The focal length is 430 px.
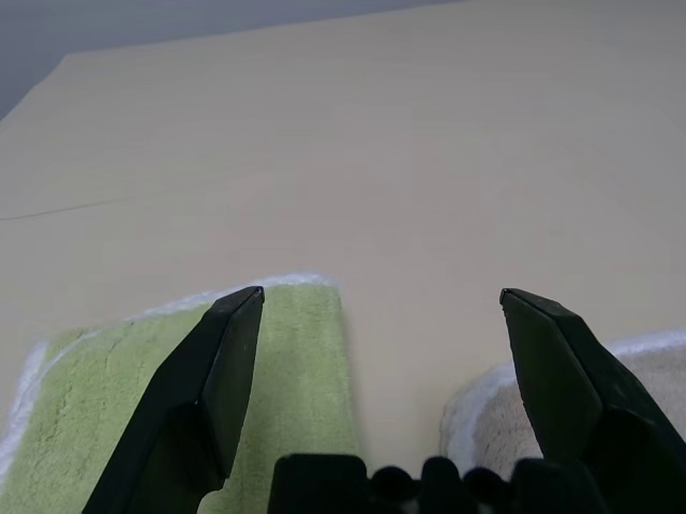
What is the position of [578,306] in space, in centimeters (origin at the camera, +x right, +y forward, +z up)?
(12.9, 23.2, -2.6)

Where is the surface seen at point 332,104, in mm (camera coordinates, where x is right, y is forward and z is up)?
(-13, 486, 180)

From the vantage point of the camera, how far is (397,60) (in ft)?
1.939

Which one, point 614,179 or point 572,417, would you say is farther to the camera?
point 614,179

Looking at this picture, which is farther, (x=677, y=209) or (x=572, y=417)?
(x=677, y=209)

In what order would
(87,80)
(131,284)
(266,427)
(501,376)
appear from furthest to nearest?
(87,80), (131,284), (501,376), (266,427)

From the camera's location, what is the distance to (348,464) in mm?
63

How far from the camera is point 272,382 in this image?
160mm

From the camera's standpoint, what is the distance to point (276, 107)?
0.491 m

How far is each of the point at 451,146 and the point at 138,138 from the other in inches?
12.96

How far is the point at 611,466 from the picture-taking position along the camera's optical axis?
0.073 m

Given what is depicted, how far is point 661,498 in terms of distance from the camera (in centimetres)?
6.5

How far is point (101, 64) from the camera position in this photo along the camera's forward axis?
71.6 centimetres

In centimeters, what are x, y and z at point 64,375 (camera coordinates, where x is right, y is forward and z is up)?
(-10.3, 15.4, -4.2)

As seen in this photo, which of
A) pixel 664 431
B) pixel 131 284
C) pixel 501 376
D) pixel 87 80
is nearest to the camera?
pixel 664 431

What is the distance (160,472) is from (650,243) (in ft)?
0.994

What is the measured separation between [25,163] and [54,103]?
19.6 cm

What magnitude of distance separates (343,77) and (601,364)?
21.39 inches

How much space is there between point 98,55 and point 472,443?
91.3 centimetres

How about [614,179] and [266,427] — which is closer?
[266,427]

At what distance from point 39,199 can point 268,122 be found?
23.0 cm

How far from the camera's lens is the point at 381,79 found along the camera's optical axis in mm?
536

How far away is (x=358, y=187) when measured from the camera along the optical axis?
34.2 cm
